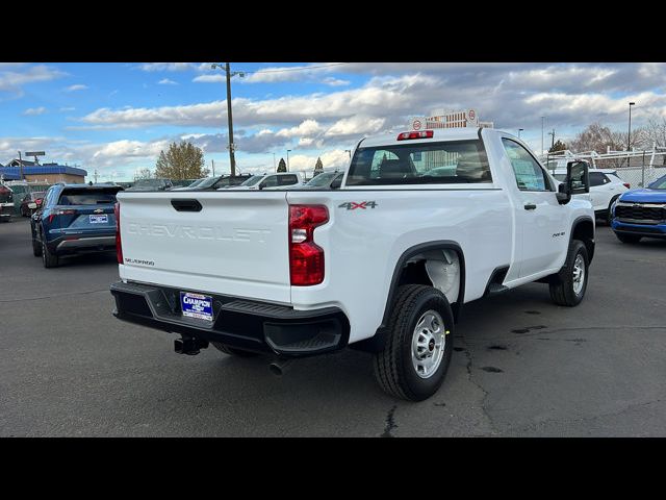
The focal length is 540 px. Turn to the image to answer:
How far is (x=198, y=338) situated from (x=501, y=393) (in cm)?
227

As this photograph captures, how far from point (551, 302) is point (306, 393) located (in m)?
4.02

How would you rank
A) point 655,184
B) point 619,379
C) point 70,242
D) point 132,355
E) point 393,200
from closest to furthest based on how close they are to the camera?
point 393,200, point 619,379, point 132,355, point 70,242, point 655,184

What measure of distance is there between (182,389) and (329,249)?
6.67 ft

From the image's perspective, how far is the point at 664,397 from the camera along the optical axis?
392 cm

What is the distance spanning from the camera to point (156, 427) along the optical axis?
365 cm

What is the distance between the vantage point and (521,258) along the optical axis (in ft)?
17.2

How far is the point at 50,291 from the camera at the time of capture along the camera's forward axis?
861 centimetres

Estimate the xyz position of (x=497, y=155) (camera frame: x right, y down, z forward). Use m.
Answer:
(1.56, -0.89, 5.15)

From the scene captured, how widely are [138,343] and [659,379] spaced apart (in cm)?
475

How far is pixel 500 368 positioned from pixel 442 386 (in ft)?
2.26

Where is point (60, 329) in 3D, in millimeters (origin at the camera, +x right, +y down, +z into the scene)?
(-3116, 912, 6234)

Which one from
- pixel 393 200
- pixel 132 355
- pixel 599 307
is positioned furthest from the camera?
pixel 599 307

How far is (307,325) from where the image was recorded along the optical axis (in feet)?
10.3

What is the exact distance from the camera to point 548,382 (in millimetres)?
4270

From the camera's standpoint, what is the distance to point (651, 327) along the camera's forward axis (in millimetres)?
5711

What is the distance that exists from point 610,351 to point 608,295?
264cm

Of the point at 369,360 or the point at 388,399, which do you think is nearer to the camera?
the point at 388,399

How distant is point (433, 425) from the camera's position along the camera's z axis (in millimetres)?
3590

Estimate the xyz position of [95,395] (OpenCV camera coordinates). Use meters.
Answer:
(-1.85, 1.13, 4.24)

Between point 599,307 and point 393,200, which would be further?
point 599,307

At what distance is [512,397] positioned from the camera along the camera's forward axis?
158 inches

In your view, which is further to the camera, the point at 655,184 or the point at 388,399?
the point at 655,184
